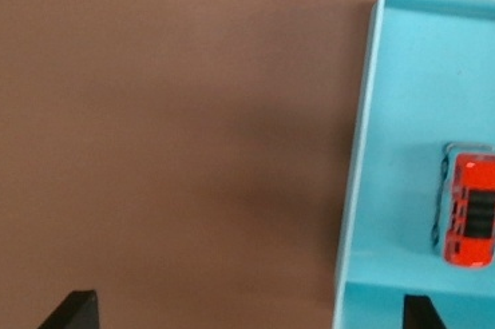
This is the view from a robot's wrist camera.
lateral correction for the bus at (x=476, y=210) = right
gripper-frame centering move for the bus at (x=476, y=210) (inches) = right 7.5 / down 2.5
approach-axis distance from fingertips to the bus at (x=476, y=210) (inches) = 12.5
